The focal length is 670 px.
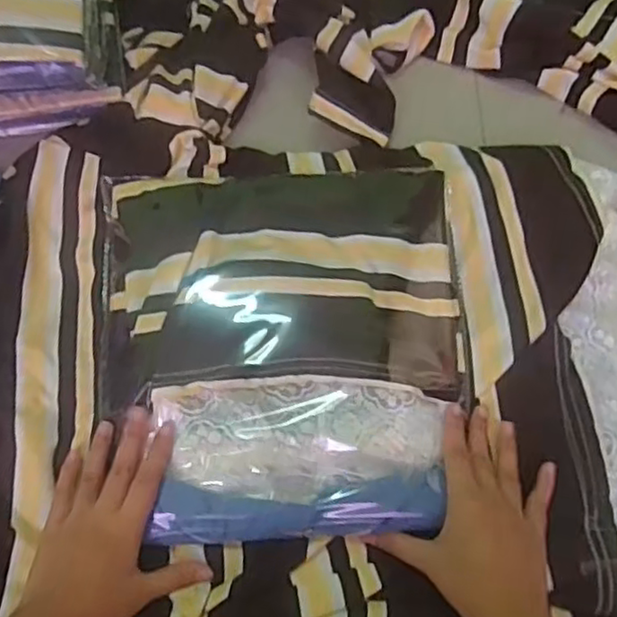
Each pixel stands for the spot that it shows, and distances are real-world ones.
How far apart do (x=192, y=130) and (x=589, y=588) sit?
17.17 inches

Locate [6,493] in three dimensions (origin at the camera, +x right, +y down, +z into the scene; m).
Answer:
(-0.204, 0.125, 0.447)

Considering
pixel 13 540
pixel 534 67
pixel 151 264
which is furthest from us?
pixel 534 67

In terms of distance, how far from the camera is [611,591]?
1.456 ft

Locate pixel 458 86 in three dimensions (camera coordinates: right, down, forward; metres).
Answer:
(0.135, -0.200, 0.612)

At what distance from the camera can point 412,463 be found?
1.537 ft

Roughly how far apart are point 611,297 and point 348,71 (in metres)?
0.278

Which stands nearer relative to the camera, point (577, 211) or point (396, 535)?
point (396, 535)

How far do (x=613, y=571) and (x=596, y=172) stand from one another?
0.300 meters

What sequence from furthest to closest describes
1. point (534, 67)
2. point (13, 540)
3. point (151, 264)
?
point (534, 67) → point (151, 264) → point (13, 540)

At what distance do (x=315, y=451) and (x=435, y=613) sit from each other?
0.128m

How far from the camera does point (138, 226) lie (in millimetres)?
506

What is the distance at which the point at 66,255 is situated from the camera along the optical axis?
1.702ft

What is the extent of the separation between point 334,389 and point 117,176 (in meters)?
0.243

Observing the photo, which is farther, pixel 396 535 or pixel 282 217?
pixel 282 217

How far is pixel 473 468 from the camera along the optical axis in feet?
1.512

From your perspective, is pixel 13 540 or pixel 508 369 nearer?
pixel 13 540

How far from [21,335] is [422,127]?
1.232 ft

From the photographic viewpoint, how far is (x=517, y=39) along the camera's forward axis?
60.6cm

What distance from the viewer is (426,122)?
0.599 meters

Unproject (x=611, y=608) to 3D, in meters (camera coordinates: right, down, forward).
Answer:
(0.193, 0.191, 0.439)

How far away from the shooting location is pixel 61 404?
474 mm

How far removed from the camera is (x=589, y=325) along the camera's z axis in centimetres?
51.4
